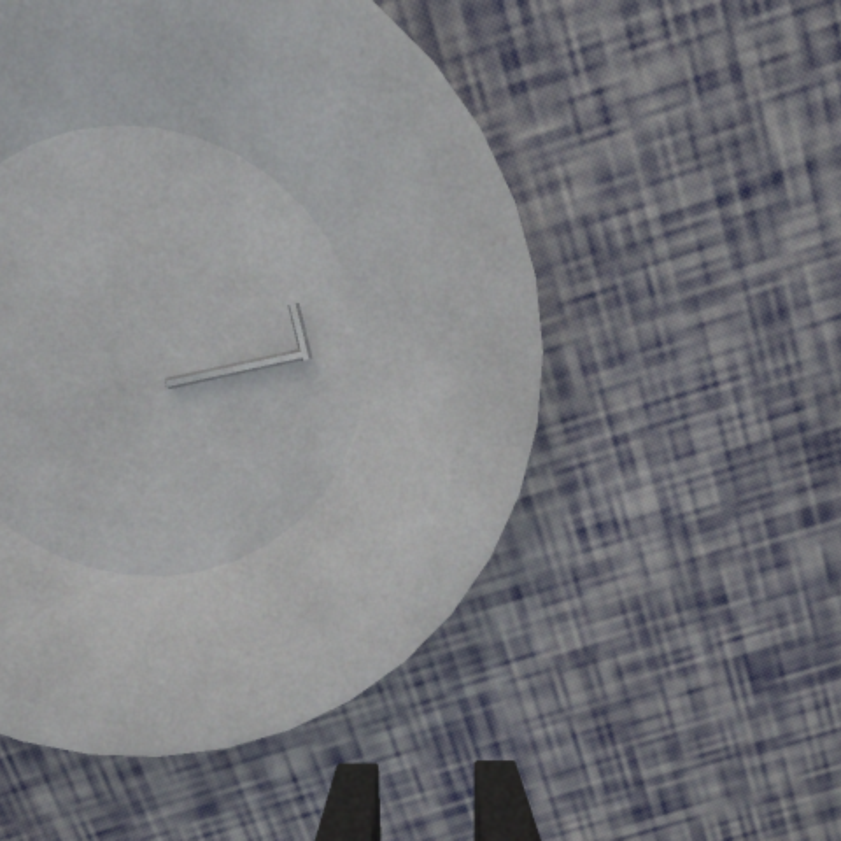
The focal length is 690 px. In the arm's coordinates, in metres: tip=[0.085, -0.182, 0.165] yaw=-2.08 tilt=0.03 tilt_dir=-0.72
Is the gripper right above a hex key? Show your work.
Hex key: at (253, 363)
Spot straight below the gripper: (421, 606)
Offset right in the image ≈ -0.047 m
Offset up in the image ≈ 0.069 m
Image right, in the arm's axes = (cos(yaw), sin(yaw)) = (cos(-2.08), sin(-2.08)) = (-0.487, -0.873)
Image up, in the arm's axes = (-sin(yaw), cos(yaw)) = (0.873, -0.487)
Move = offset right · image right + offset up · image up = -0.047 · (-0.487, -0.873) + 0.069 · (0.873, -0.487) = (0.083, 0.007) m
Goal = tip + move = (0.085, -0.182) + (0.083, 0.007) = (0.168, -0.175) m
Distance to move = √(0.083² + 0.007²) = 0.083 m
Lined up (within 0.02 m)? 0.083 ≥ 0.02, so no
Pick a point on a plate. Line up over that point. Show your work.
Plate: at (141, 263)
Spot straight below the gripper: (421, 606)
Offset right in the image ≈ -0.078 m
Offset up in the image ≈ 0.097 m
Image right, in the arm's axes = (cos(yaw), sin(yaw)) = (cos(-2.08), sin(-2.08)) = (-0.487, -0.873)
Image up, in the arm's axes = (-sin(yaw), cos(yaw)) = (0.873, -0.487)
Move = offset right · image right + offset up · image up = -0.078 · (-0.487, -0.873) + 0.097 · (0.873, -0.487) = (0.123, 0.021) m
Goal = tip + move = (0.085, -0.182) + (0.123, 0.021) = (0.208, -0.161) m
Distance to move = √(0.123² + 0.021²) = 0.125 m
Lined up before moving (within 0.02 m)? 0.125 ≥ 0.02, so no
